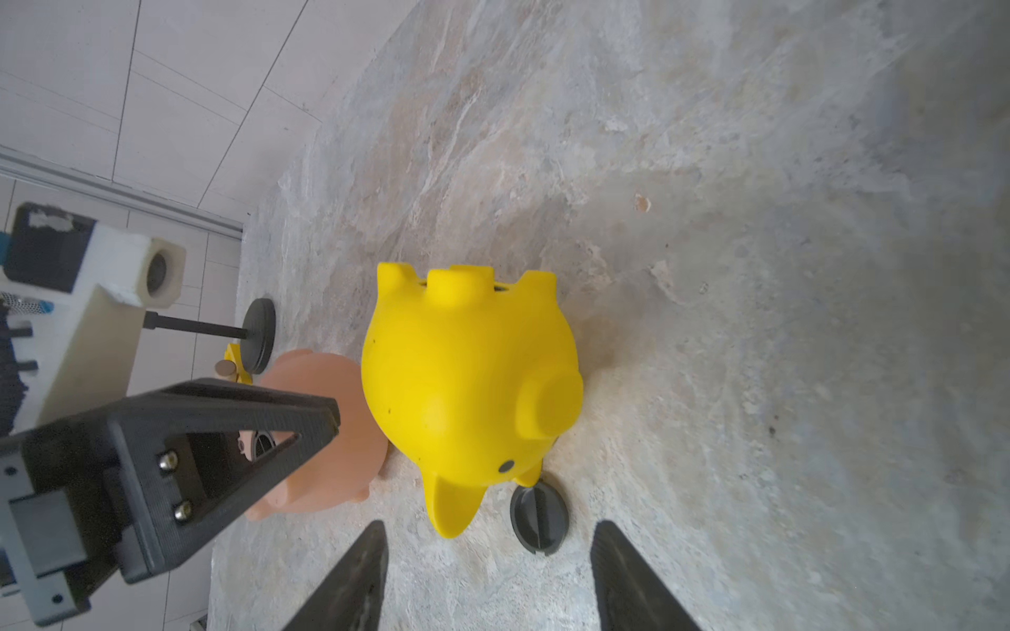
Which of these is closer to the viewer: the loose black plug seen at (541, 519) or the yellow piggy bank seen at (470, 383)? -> The yellow piggy bank.
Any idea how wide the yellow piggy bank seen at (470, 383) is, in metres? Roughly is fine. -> 0.10 m.
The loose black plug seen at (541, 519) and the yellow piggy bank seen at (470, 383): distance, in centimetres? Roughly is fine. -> 11 cm.
